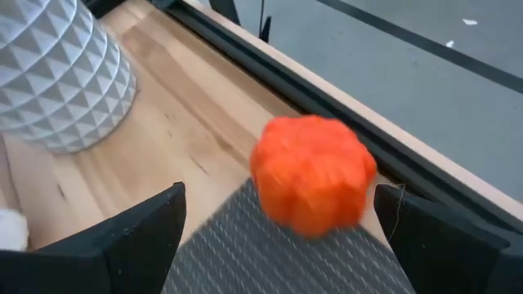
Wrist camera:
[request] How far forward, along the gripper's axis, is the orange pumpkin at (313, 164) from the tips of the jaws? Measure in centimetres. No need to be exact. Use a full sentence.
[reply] For the fingertips to be even with the orange pumpkin at (313, 164), the arm must advance 3 cm.
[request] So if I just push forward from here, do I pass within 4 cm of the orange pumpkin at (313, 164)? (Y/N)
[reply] Y
